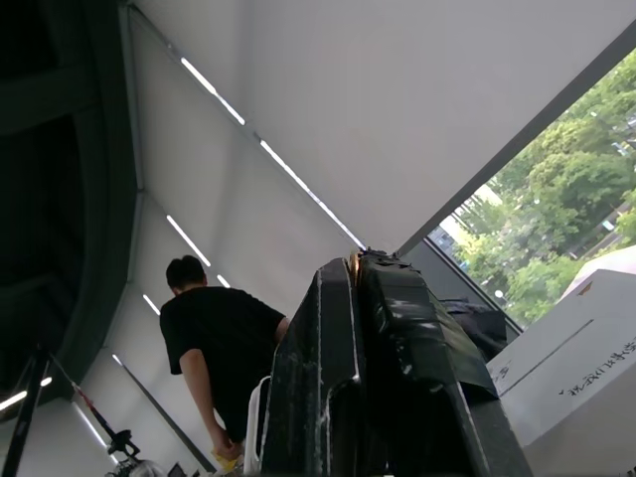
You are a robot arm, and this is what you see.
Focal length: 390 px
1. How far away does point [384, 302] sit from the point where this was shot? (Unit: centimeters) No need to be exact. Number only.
7
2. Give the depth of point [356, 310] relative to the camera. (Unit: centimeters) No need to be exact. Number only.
7
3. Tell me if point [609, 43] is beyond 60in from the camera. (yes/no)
No.
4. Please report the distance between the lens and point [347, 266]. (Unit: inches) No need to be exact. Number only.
3
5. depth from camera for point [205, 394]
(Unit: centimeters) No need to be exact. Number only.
101
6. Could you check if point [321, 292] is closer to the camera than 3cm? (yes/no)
No.
